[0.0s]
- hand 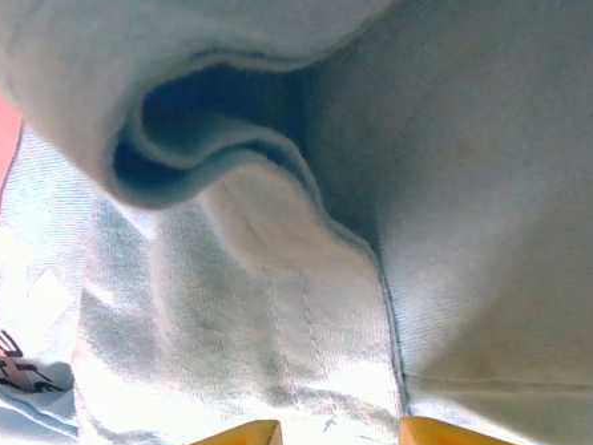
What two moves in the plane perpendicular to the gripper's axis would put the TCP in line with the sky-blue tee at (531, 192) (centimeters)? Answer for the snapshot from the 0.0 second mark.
right 2.5 cm and up 4.9 cm
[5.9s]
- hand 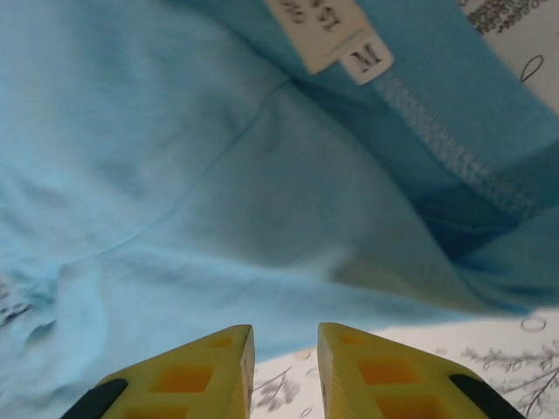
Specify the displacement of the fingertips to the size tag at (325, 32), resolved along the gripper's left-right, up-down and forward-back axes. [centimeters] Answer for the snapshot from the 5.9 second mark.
right 1.0 cm, up 7.6 cm and forward 2.6 cm
